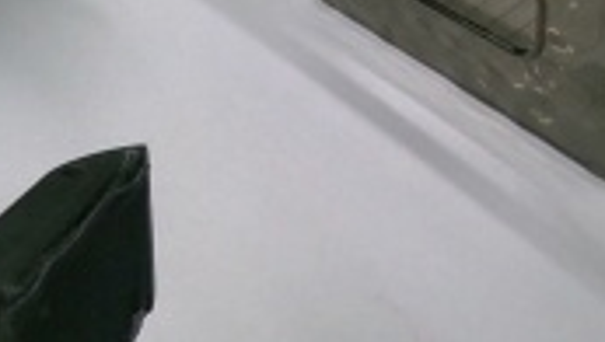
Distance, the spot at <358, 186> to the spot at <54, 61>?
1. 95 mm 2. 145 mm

2

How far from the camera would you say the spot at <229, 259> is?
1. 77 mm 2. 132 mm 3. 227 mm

3

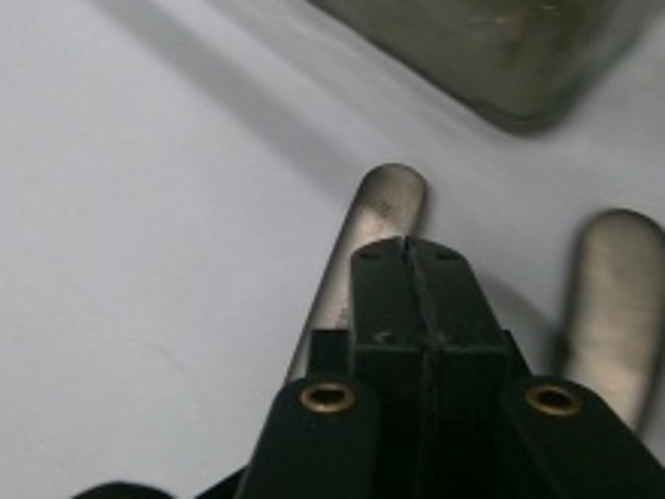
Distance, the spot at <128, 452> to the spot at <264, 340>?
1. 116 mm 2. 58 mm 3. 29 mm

3

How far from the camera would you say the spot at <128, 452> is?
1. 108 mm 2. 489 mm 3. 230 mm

1

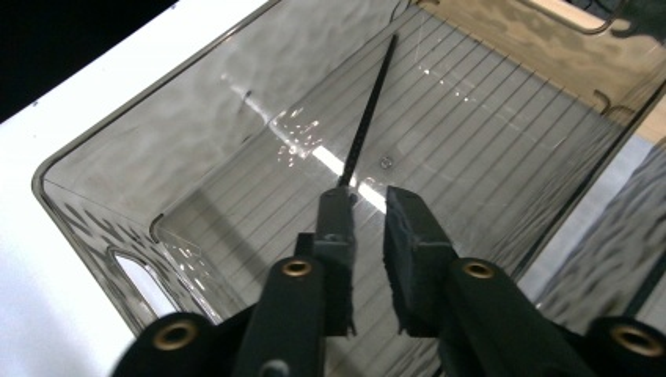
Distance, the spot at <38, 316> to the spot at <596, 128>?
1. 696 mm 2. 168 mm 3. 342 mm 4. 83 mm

3

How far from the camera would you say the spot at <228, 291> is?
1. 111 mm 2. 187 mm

2

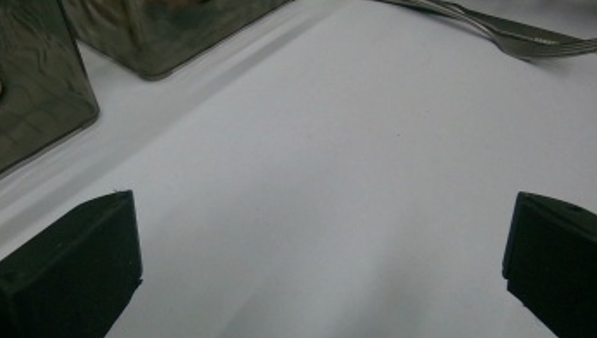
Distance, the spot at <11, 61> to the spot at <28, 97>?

17 mm

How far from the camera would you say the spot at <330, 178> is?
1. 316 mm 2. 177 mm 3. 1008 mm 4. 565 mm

2

